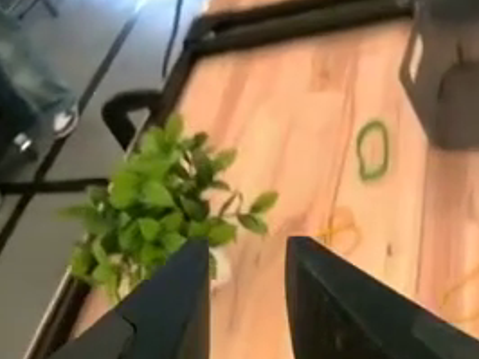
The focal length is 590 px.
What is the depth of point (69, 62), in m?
3.161
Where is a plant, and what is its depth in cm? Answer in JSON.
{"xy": [141, 213], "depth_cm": 44.4}
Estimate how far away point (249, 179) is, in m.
0.620
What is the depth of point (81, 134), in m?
2.566
